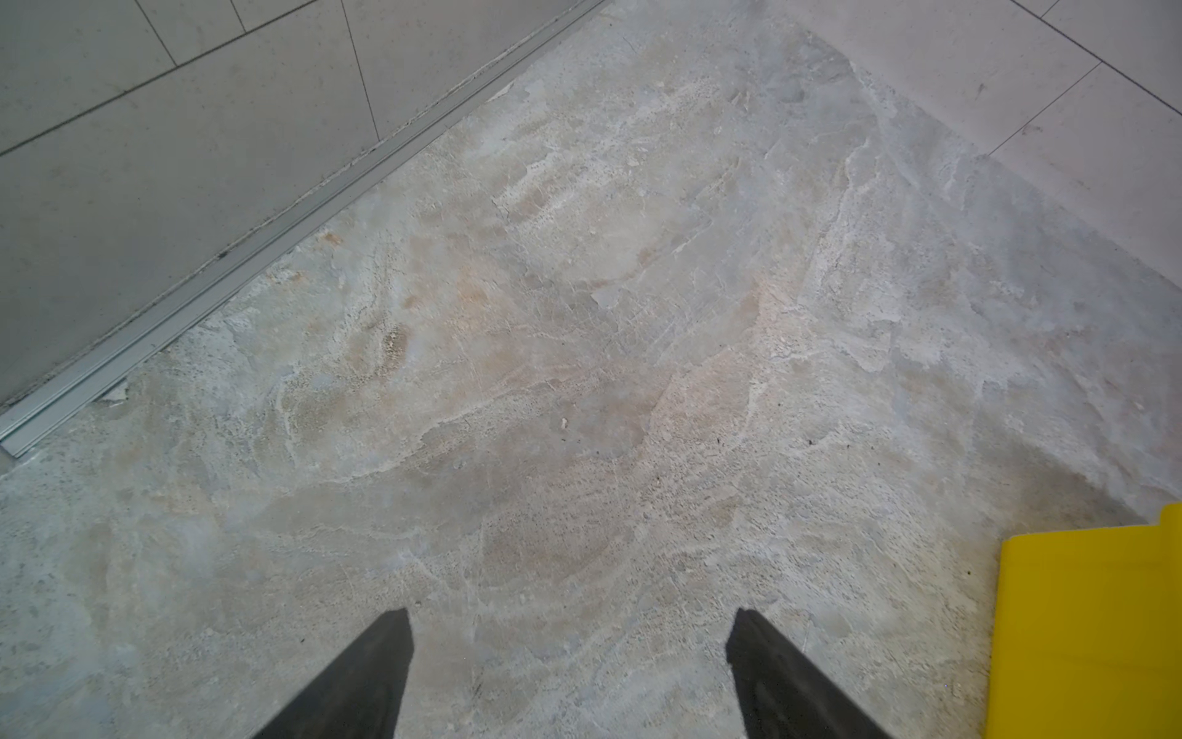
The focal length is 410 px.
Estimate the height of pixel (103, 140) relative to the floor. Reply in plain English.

It's 3.1 cm up.

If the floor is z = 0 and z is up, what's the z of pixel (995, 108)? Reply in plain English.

It's 1.5 cm up.

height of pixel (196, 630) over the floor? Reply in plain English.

Its height is 0.0 cm.

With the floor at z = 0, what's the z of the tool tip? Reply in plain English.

I'd estimate 9.5 cm.

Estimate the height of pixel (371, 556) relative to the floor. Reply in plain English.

It's 0.0 cm up.

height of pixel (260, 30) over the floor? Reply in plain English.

Its height is 4.1 cm.

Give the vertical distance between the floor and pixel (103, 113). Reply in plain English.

It's 3.9 cm up.

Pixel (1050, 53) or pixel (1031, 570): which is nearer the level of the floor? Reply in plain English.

Pixel (1031, 570) is lower.

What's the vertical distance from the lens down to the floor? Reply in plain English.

The camera is at 19.9 cm.

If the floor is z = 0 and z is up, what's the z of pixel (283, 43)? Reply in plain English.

Its height is 3.2 cm.

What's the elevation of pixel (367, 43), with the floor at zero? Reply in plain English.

It's 1.5 cm up.

